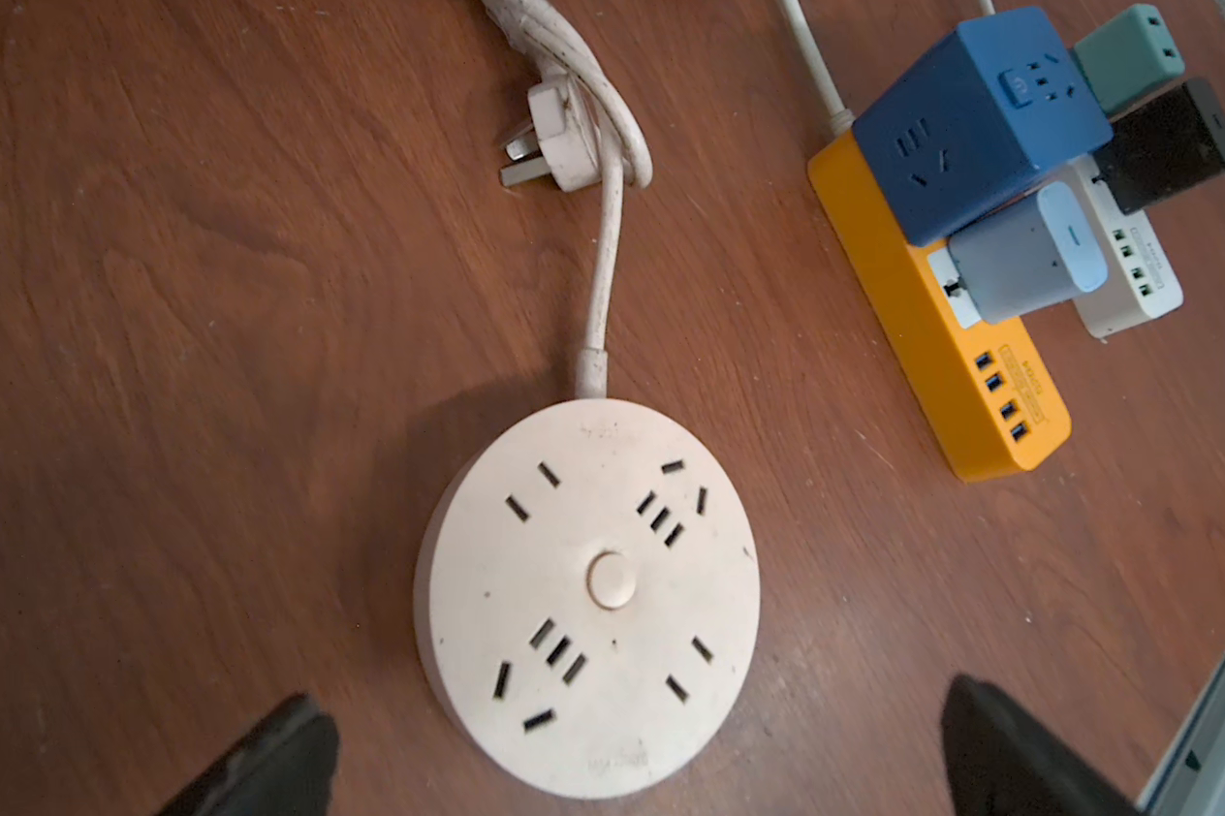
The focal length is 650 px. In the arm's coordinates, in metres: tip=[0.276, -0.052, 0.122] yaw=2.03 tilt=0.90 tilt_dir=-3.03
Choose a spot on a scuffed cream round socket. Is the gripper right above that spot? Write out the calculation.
Scuffed cream round socket: pixel (585, 595)
Spot straight below the gripper: (521, 658)
Offset right in the picture ≈ 0.017 m
Offset up in the picture ≈ 0.014 m
Picture right, in the arm's axes = (cos(yaw), sin(yaw)) = (cos(2.03), sin(2.03)) = (-0.443, 0.896)
Picture up, in the arm's axes = (-sin(yaw), cos(yaw)) = (-0.896, -0.443)
Move = offset right · picture right + offset up · picture up = 0.017 · (-0.443, 0.896) + 0.014 · (-0.896, -0.443) = (-0.020, 0.009) m
Target = tip + move = (0.276, -0.052) + (-0.020, 0.009) = (0.256, -0.043) m
Length of the move = √((-0.020)² + 0.009²) = 0.022 m
Lined up (within 0.02 m)? 0.022 ≥ 0.02, so no
